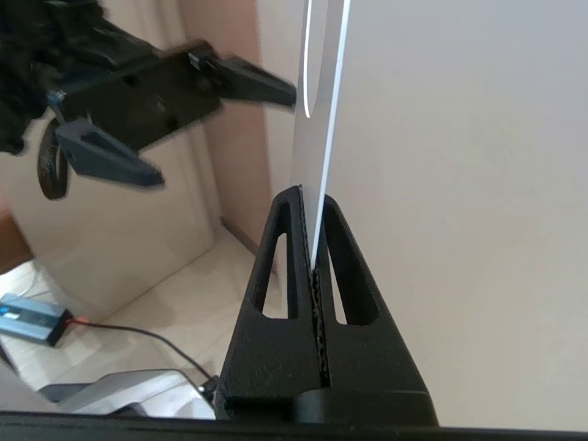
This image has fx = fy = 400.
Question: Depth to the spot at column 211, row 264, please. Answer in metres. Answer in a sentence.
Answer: From where the picture was taken, the spot at column 211, row 264 is about 1.124 m away.

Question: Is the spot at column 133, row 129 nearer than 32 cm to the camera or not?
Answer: Yes.

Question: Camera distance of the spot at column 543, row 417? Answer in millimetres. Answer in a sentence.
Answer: The distance between the lens and the spot at column 543, row 417 is 572 mm.

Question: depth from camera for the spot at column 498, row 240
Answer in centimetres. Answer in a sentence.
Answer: The camera is separated from the spot at column 498, row 240 by 45.6 cm.

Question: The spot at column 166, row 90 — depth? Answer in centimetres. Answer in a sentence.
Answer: The camera sees the spot at column 166, row 90 at a depth of 23.6 cm.

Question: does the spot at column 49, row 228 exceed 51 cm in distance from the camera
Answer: Yes.

